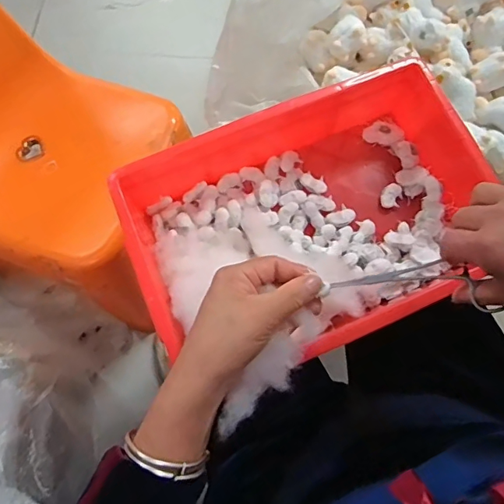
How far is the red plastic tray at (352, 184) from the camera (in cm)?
50.0
